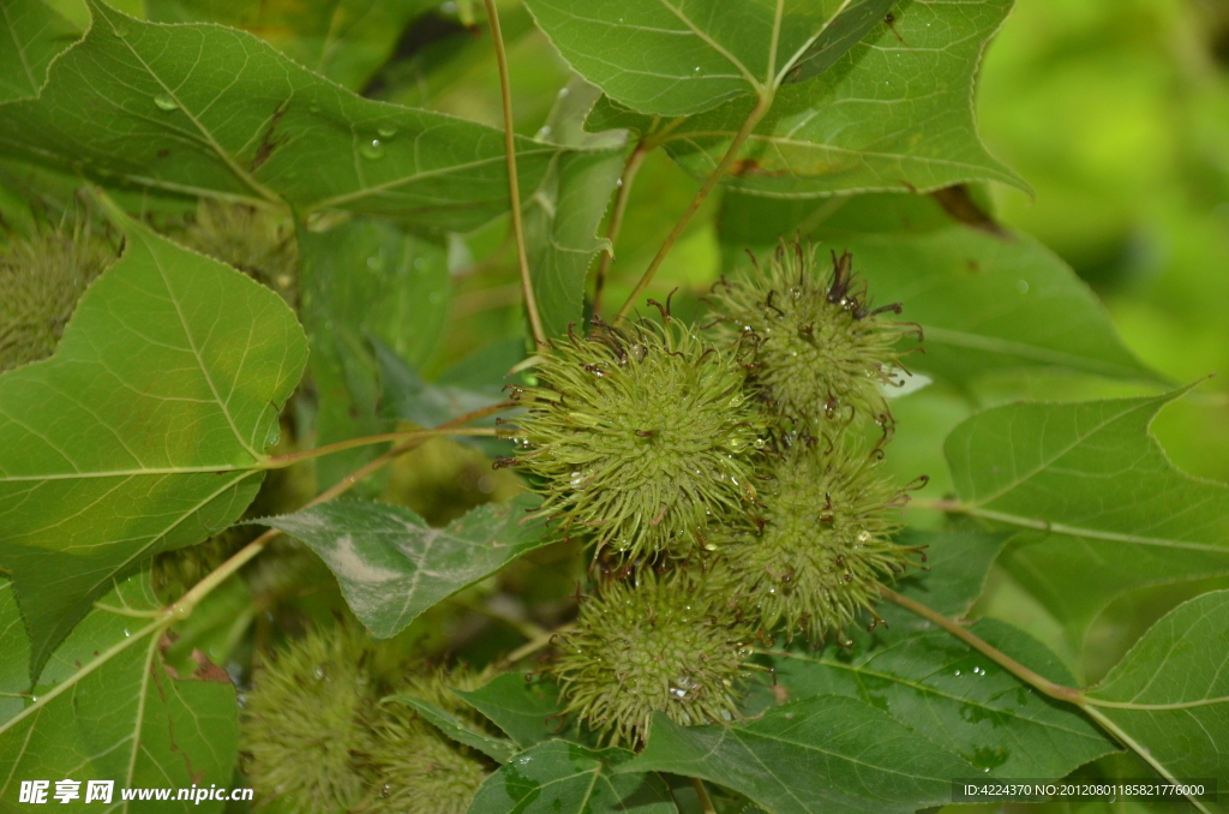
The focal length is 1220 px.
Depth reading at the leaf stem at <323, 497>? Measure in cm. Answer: 15.3 centimeters
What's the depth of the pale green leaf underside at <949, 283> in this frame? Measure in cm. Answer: 19.2 centimeters
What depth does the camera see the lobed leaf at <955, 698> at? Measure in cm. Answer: 14.7 centimeters
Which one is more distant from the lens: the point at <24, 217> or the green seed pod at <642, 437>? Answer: The point at <24, 217>
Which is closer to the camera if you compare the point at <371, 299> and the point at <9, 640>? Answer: The point at <9, 640>
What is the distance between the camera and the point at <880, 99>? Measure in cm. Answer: 14.7 centimeters
